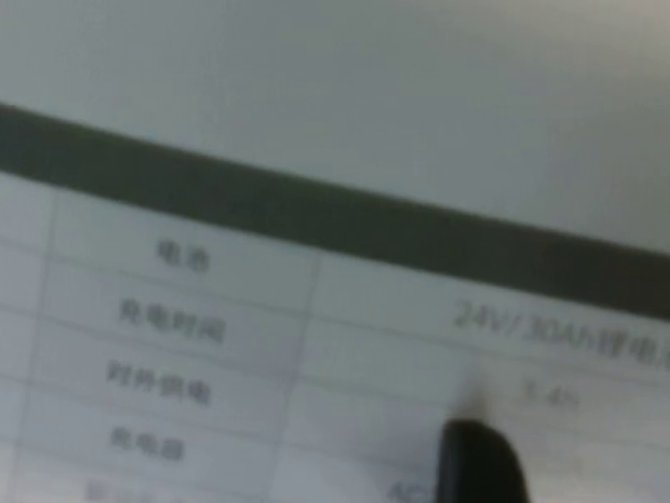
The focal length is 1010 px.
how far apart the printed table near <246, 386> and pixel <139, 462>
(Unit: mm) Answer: 17 mm.
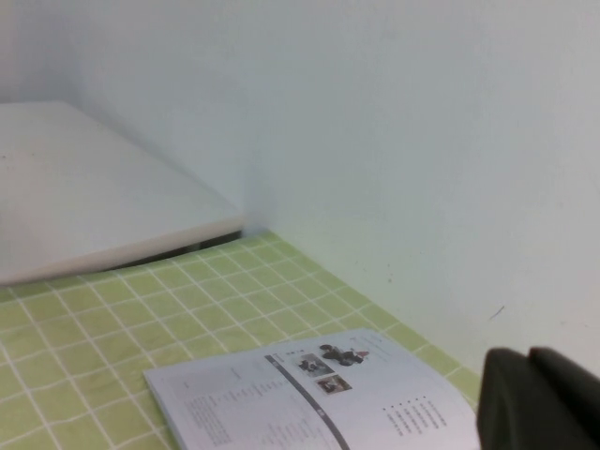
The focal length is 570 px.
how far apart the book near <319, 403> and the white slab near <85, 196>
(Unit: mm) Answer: 557 mm.
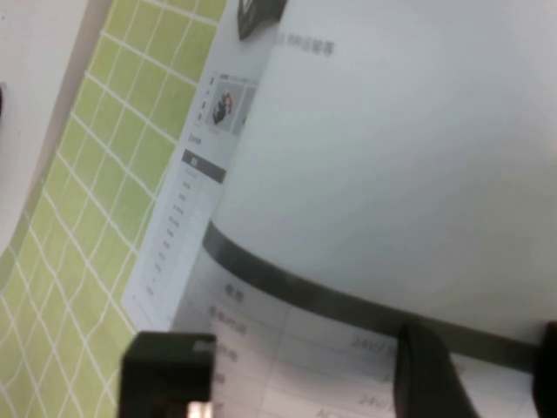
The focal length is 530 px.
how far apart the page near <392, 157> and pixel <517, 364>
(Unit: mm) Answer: 53 mm.
